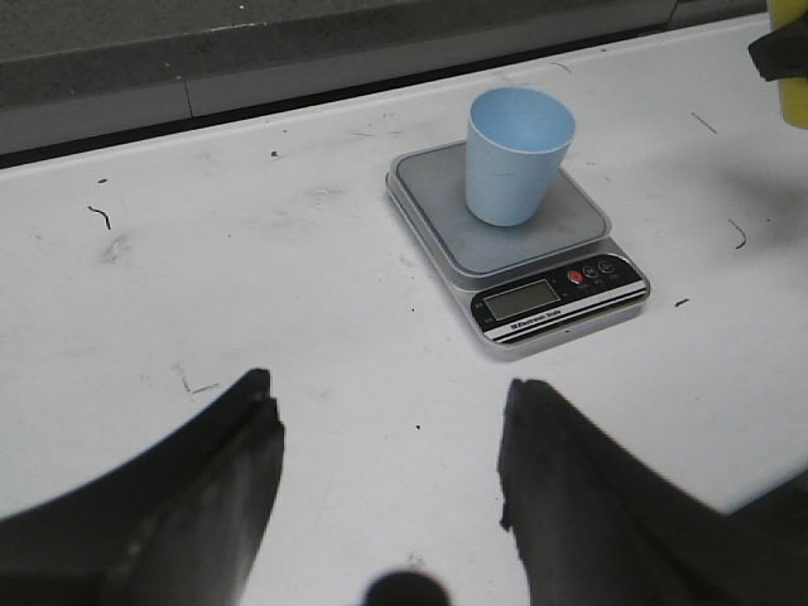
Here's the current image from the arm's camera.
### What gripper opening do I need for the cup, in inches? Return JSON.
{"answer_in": 2.6}

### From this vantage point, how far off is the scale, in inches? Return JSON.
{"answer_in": 18.4}

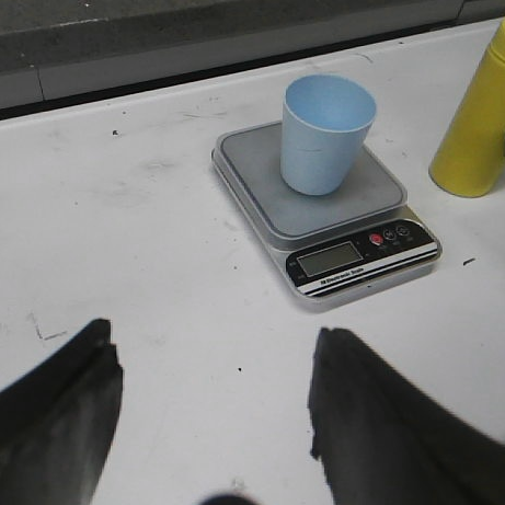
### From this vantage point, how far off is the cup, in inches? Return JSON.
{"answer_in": 18.3}

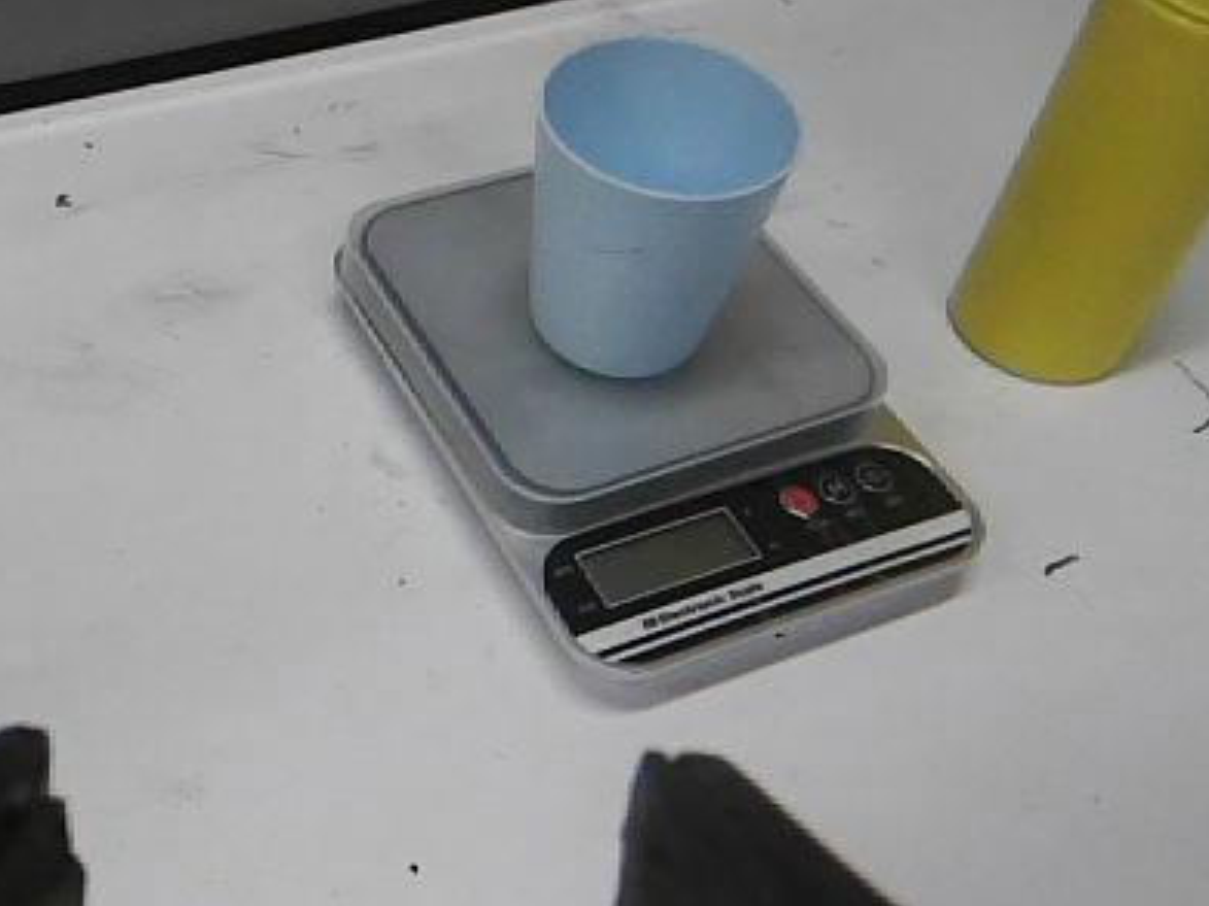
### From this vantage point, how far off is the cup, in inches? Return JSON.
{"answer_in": 18.3}

